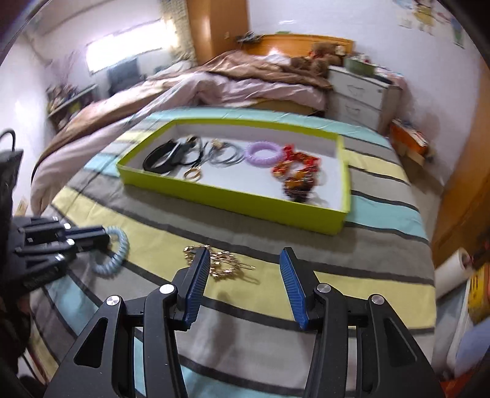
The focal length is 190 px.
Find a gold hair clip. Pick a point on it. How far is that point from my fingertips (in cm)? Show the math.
Where the fingertips would meet: at (245, 257), depth ≈ 12.9 cm
Gold hair clip: at (225, 263), depth ≈ 15.0 cm
Forward = object depth - fingertip depth = 15.0 - 12.9 = 2.1 cm
Right of the fingertips ≈ -1.6 cm
Down from the fingertips ≈ 1.1 cm
Straight-line distance = √(forward² + right² + down²) = √(2.1² + (-1.6)² + 1.1²) = 2.9 cm
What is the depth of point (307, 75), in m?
0.955
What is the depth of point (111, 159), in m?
0.286
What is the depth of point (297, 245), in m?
0.156
